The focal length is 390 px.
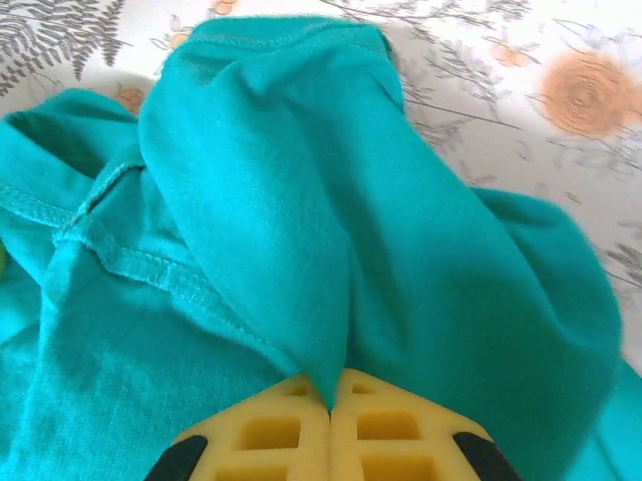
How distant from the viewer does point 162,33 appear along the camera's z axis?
21.4 centimetres

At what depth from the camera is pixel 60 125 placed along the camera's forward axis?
174 mm

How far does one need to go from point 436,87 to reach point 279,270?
148 millimetres

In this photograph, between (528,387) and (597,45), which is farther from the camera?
(597,45)

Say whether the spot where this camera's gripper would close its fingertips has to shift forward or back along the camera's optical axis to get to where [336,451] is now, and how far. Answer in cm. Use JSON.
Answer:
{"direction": "back", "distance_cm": 3.3}

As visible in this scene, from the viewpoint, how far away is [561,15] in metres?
0.203

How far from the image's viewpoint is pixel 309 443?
6.2cm

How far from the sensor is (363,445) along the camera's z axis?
0.061 m

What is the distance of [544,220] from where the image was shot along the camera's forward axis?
0.175m

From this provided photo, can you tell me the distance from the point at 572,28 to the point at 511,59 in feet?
0.120

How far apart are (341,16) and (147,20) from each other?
108mm

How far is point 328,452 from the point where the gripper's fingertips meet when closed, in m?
0.033

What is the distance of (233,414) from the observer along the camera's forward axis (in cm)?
7.1

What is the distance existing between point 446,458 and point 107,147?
0.181 metres

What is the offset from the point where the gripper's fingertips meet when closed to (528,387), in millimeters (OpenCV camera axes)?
(65, 12, 32)

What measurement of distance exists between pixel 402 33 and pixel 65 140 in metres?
0.174

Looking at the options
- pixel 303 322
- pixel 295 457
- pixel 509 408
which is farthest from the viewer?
pixel 509 408

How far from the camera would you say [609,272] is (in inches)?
7.14

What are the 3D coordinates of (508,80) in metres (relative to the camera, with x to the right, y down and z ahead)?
(0.094, -0.082, 0.199)

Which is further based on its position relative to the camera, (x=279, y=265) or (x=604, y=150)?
(x=604, y=150)

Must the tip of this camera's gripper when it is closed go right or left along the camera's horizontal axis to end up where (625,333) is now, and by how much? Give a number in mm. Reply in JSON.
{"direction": "right", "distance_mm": 137}

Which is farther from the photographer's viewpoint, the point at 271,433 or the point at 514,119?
the point at 514,119

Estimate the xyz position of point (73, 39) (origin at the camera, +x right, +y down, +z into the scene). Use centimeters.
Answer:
(-14.0, -11.2, 21.7)

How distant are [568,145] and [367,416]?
18.4 cm

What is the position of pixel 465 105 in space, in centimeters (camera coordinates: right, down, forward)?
(7.2, -6.9, 19.8)

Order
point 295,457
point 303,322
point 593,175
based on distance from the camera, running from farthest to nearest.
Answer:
point 593,175, point 303,322, point 295,457

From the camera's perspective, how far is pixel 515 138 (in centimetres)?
19.4
